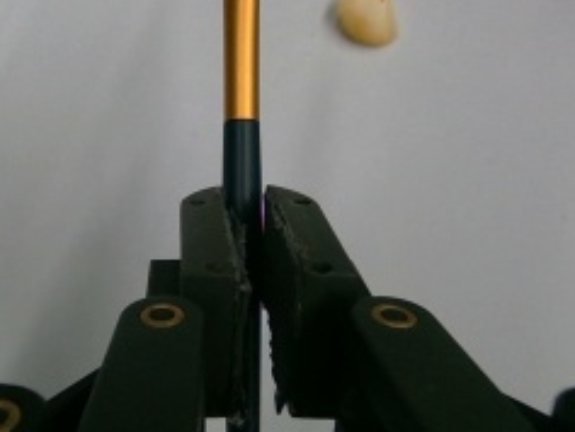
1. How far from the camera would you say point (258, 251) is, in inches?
3.8 inches
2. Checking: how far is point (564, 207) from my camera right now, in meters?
0.210 meters
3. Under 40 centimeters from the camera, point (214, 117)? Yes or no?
Yes
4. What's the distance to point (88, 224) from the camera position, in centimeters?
16.7 centimeters
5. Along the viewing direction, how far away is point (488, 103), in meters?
0.217 meters
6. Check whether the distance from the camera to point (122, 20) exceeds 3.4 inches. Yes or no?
Yes
